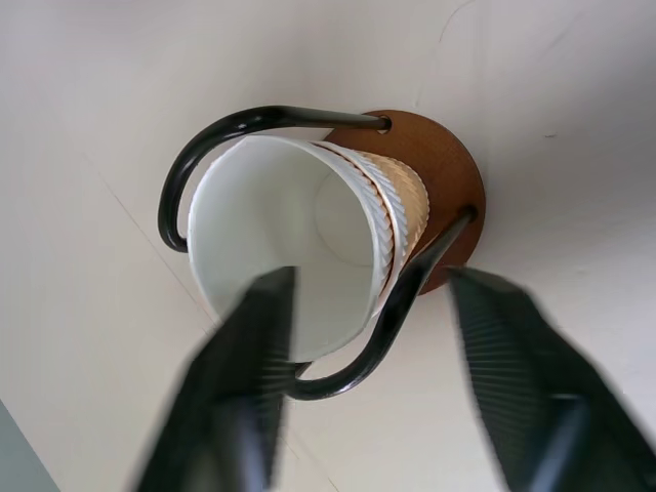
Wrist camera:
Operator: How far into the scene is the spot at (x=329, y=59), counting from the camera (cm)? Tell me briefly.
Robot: Somewhere near 22.2 centimeters.
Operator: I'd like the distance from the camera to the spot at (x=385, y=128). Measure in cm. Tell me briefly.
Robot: Approximately 20.6 centimeters.
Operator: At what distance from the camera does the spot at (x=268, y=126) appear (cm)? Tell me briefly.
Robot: Roughly 12.2 centimeters from the viewpoint.
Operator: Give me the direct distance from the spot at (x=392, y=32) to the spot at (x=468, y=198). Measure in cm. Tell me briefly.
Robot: 9.4 centimeters
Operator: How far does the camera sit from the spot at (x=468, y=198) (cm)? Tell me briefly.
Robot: Its depth is about 20.1 centimeters.
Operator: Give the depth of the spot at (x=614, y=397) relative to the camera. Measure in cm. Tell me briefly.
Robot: About 6.6 centimeters.
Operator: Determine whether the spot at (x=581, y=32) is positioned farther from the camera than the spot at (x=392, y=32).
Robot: nope
